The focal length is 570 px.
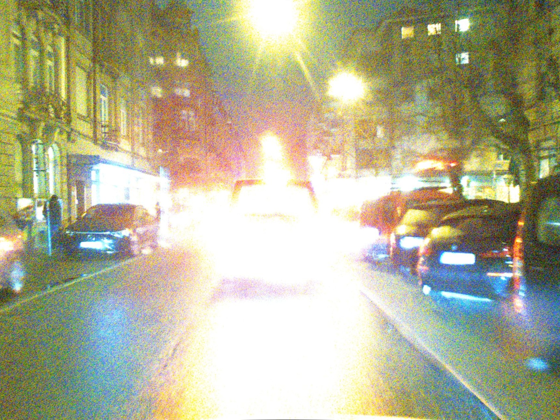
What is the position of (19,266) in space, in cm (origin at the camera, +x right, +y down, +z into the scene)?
(-432, 89, 941)

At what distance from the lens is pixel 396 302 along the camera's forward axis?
345 inches

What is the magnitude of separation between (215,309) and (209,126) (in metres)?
67.9

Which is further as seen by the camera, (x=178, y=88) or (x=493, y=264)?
(x=178, y=88)

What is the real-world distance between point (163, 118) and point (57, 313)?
177 feet

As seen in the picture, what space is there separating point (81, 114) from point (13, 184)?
7.53m

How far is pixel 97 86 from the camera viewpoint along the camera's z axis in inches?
1020

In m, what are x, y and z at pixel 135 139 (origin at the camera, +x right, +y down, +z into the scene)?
(-8.47, -3.97, 33.27)

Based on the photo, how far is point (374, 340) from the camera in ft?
21.8

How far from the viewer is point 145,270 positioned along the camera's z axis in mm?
13463

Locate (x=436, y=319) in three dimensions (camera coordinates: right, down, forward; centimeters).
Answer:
(209, 138, 752)

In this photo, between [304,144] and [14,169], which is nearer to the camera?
[14,169]

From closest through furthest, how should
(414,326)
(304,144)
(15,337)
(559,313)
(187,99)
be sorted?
(559,313)
(15,337)
(414,326)
(304,144)
(187,99)

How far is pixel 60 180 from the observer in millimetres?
21944

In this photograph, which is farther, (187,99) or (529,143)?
(187,99)

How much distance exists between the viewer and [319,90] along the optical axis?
26.1 metres

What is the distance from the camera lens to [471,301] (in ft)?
28.0

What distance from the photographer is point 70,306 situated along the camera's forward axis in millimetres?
8672

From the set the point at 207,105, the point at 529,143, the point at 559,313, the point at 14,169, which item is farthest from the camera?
the point at 207,105

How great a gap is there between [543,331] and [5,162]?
1613cm

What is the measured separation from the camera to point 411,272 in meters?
8.28

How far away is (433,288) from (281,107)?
1927 cm

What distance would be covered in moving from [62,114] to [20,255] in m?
14.0
